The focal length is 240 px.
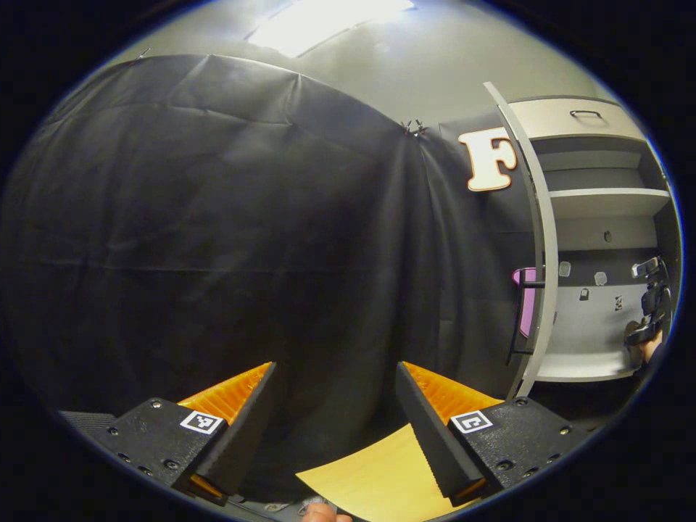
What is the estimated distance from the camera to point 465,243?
937mm

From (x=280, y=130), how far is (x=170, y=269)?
0.408m

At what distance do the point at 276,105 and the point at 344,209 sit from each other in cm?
36.0

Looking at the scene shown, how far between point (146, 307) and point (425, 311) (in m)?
0.928

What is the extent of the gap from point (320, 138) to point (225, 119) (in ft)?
0.866

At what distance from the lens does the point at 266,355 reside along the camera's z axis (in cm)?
40.4

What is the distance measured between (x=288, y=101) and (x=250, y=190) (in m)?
0.329

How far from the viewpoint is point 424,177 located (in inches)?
40.08

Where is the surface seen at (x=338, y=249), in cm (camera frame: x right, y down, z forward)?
(-2.2, -3.1, 56.7)

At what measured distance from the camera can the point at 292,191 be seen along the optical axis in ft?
1.528

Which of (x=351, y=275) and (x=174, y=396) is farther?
(x=351, y=275)

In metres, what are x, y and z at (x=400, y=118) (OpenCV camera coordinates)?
(0.294, -0.874, 1.014)

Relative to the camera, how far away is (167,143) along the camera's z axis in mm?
258

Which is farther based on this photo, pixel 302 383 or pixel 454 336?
pixel 454 336

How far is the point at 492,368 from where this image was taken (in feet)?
2.667

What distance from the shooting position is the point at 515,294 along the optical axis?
757mm

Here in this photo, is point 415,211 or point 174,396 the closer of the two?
point 174,396

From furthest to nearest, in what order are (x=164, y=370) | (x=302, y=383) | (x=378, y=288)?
1. (x=378, y=288)
2. (x=302, y=383)
3. (x=164, y=370)

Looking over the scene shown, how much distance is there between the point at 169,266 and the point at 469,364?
3.916 ft

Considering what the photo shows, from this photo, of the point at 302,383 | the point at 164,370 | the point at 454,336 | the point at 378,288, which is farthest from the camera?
the point at 454,336

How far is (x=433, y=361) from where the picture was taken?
97.7 centimetres

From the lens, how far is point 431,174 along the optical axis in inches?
40.72

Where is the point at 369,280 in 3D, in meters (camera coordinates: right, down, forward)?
(0.061, 0.061, 0.650)
